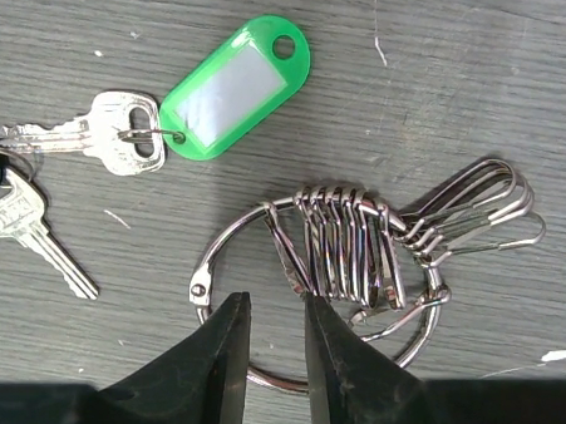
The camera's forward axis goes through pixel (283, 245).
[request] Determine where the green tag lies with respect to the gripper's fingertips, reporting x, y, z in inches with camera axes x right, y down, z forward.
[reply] (-0.3, -2.5, -0.6)
